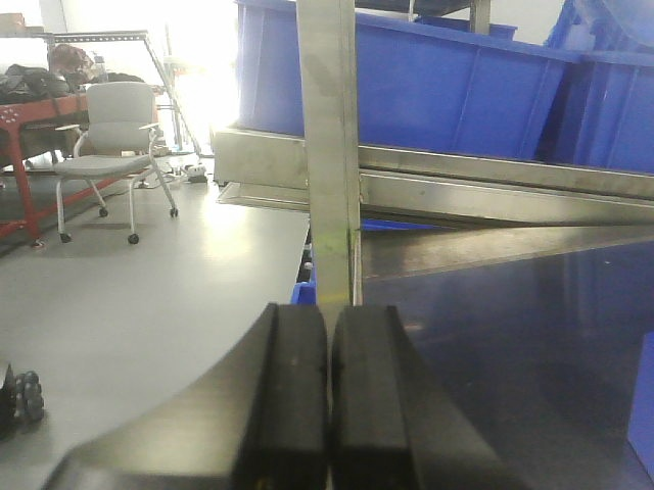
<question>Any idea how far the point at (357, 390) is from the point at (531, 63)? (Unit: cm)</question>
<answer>Roughly 71.6 centimeters.</answer>
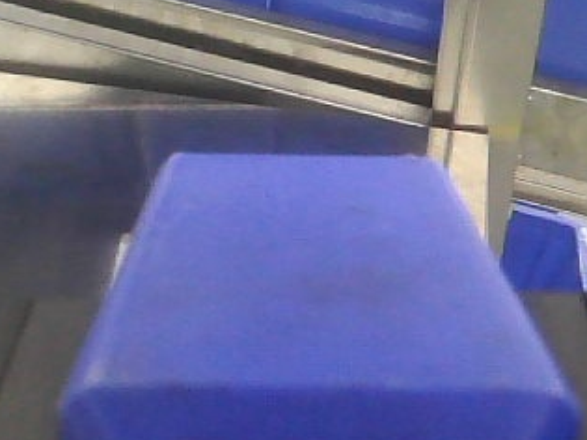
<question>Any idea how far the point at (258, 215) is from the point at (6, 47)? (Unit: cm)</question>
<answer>Roughly 62.0 centimeters.</answer>
